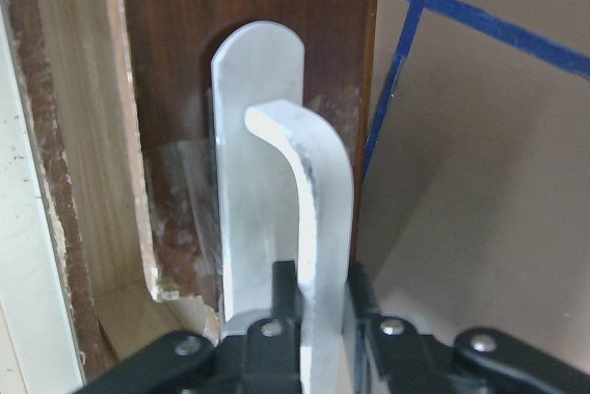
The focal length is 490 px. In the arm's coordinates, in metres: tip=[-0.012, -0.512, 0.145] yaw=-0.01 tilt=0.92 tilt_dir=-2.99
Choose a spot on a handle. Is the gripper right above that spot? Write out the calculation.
Handle: at (297, 180)
Going straight down, the gripper lands at: (551, 180)
Error right in the image ≈ 0.016 m (measured parallel to the ground, though from here the point appears left of the landing spot)
Error up in the image ≈ 0.046 m
Image right, in the arm's axes = (cos(yaw), sin(yaw)) = (cos(-0.01), sin(-0.01)) = (1.000, -0.010)
Image up, in the arm's axes = (-sin(yaw), cos(yaw)) = (0.010, 1.000)
Move = error right · image right + error up · image up = 0.016 · (1.000, -0.010) + 0.046 · (0.010, 1.000) = (0.016, 0.046) m
Goal = tip + move = (-0.012, -0.512) + (0.016, 0.046) = (0.004, -0.466) m
Distance to move = √(0.016² + 0.046²) = 0.049 m
Lined up (within 0.02 m)? 0.049 ≥ 0.02, so no
